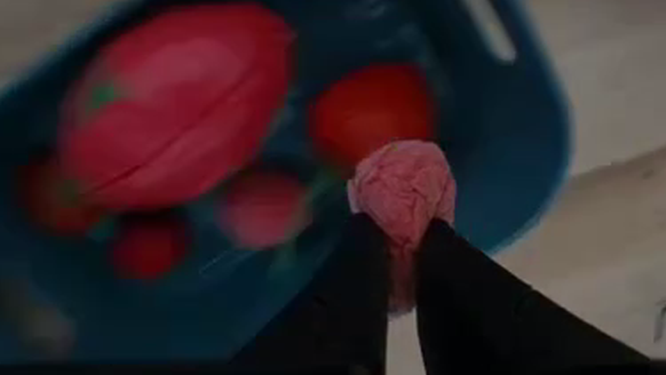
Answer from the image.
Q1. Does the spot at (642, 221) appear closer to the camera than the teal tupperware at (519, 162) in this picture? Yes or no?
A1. no

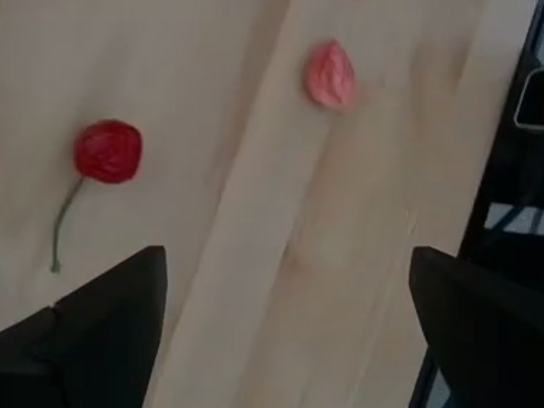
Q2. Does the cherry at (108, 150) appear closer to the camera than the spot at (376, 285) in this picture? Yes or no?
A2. yes

